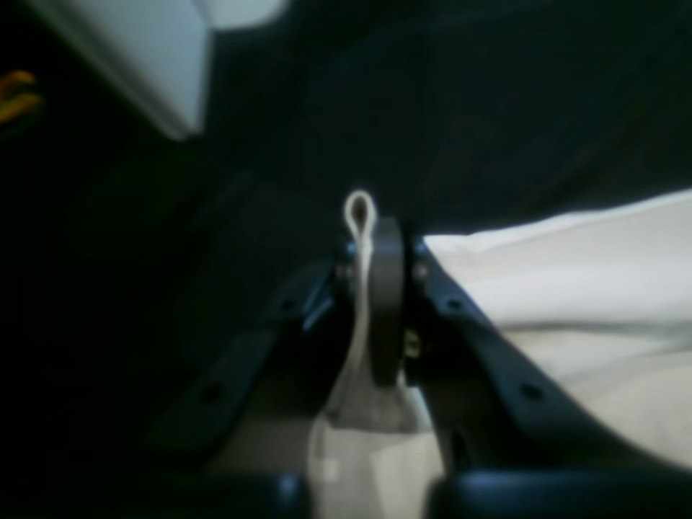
### Give an estimate of the distance between the surface at [264, 147] and the surface at [281, 95]. Report lengths in m. Digits only.
0.044

### Pick the farther one: the surface at [458, 76] or the surface at [679, 370].
surface at [458, 76]

### Along the viewing direction, how far away is the surface at [398, 118] in m? Digits only.
0.269

### Identify the one closer to the camera: the surface at [595, 326] or the surface at [264, 147].
surface at [595, 326]

### Give me the range from the camera to the surface at [24, 120]. Report lengths in m. Digits only.
0.361

